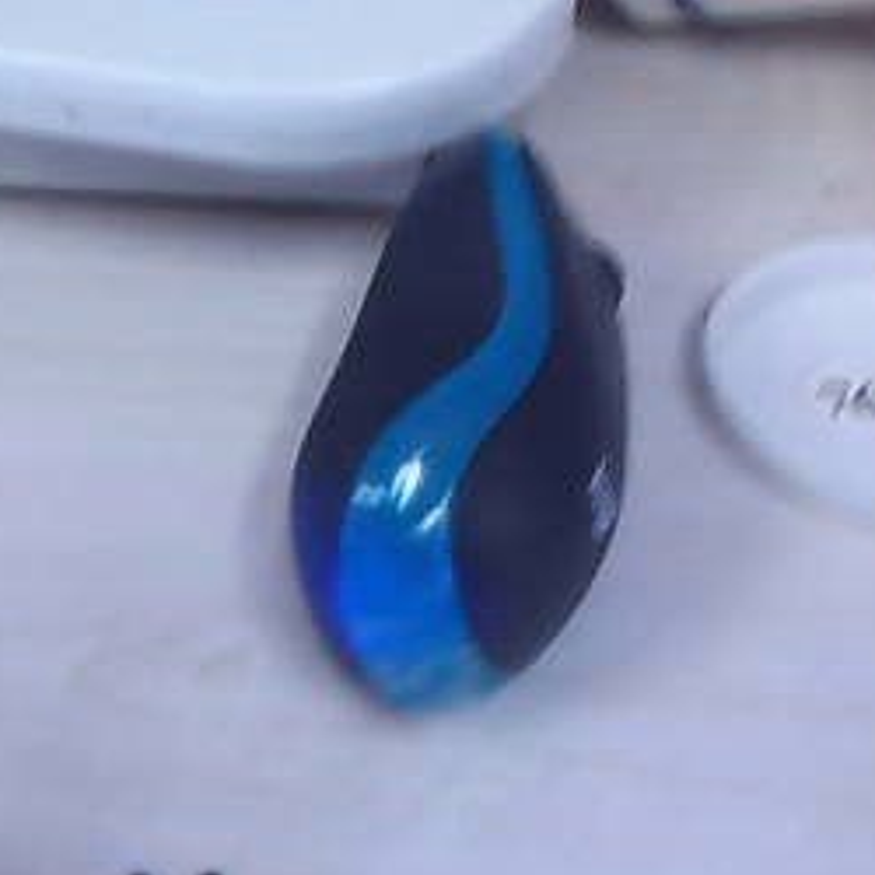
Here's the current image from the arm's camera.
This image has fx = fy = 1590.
The mouse at (470, 425) length?
Answer:
76 mm.
Let me know the depth of the mouse at (470, 425).
Answer:
208 mm.
Before the grasp: does the mouse at (470, 425) fit within a 82 mm grip aperture?
Answer:
Yes.
